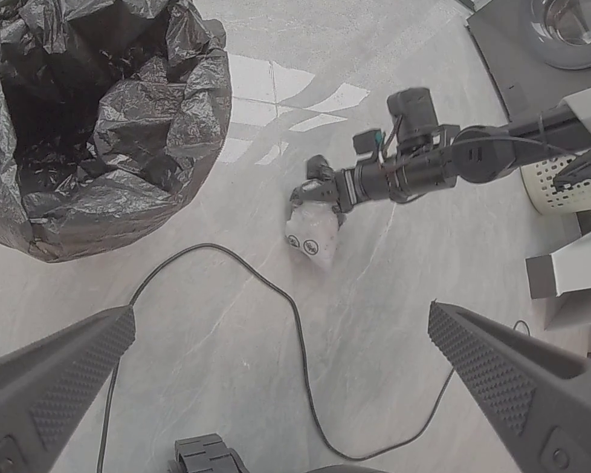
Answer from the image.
How far off is the spot at pixel (385, 290) from whoever took this picture? 0.617m.
If I'm looking through this camera, how far away is the spot at pixel (74, 300)? 0.354m.
I want to know how far the spot at pixel (403, 109) is from the camera. 0.352m.
Is the spot at pixel (342, 294) nearer the camera than the spot at pixel (471, 167), or is it the reverse? The spot at pixel (471, 167).
which one is more distant the spot at pixel (536, 103) or the spot at pixel (219, 162) The spot at pixel (536, 103).
Next, the distance between the spot at pixel (74, 300) and the spot at pixel (219, 162). 0.289m.
